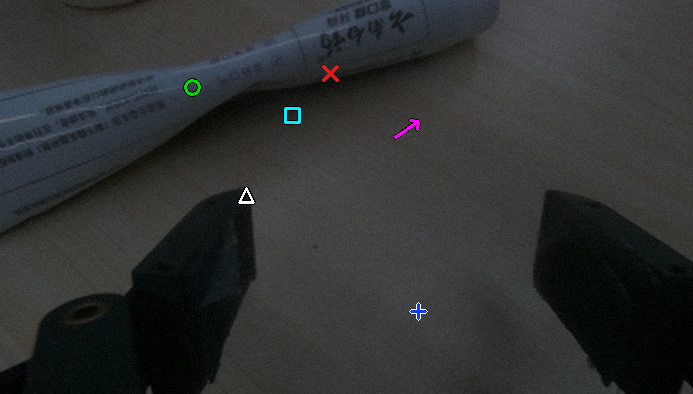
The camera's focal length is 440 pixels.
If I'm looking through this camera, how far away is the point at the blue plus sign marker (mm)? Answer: Roughly 122mm
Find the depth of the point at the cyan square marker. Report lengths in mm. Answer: Roughly 156mm
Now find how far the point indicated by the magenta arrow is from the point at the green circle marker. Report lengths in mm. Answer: Roughly 75mm
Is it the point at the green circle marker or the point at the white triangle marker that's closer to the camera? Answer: The point at the white triangle marker
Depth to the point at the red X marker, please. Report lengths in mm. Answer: Roughly 145mm
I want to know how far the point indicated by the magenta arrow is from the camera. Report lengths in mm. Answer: Roughly 153mm
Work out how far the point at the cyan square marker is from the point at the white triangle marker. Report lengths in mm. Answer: Roughly 70mm
